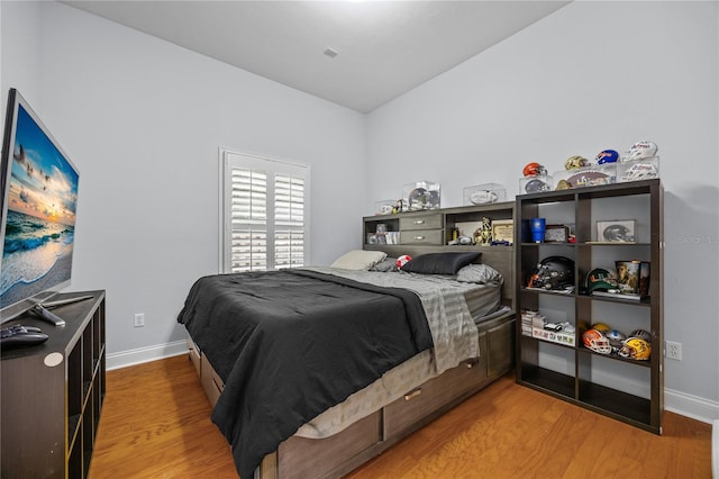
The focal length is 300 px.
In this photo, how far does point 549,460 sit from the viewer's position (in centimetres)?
154

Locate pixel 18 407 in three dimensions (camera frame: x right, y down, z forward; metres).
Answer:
(-1.04, 0.51, 0.90)

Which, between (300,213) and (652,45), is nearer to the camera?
(652,45)

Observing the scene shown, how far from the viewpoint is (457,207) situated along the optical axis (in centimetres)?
312

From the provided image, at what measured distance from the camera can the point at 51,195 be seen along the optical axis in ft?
4.46

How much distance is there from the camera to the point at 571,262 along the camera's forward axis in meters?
2.29

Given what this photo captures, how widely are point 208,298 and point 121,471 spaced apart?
3.08ft

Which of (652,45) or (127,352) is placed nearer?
(652,45)

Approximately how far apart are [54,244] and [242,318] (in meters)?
0.97

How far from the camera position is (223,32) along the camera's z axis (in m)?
2.83

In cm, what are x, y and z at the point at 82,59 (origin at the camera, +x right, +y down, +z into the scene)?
(-239, -155, 256)

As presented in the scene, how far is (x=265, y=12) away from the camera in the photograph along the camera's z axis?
2584mm

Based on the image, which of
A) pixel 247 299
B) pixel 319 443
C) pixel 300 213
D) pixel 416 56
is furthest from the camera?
pixel 300 213

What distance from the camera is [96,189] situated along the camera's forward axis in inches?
102

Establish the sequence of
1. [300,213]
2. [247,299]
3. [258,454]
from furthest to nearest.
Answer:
[300,213] → [247,299] → [258,454]

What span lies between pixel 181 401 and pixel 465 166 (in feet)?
10.9

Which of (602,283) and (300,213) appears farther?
(300,213)

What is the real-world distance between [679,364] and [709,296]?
0.49 meters

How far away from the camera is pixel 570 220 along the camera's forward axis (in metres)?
2.42

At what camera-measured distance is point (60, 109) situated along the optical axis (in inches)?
97.0

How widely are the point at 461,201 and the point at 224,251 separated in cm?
267

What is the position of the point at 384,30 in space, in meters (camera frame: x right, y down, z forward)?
(0.24, -1.97, 2.81)

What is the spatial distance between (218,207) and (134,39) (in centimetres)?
169
